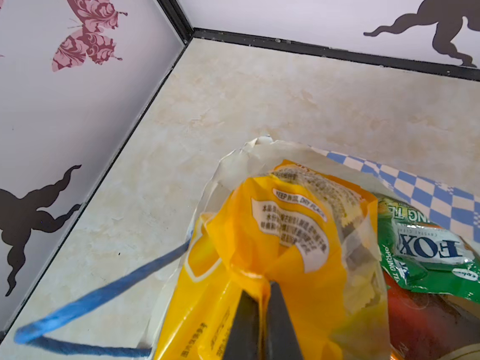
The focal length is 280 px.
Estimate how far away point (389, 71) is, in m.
0.524
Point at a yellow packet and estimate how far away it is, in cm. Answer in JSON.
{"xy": [290, 232], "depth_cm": 10.0}
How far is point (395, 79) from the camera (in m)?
0.515
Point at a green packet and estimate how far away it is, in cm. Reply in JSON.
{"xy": [431, 262], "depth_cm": 26.5}
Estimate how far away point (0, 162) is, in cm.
48.8
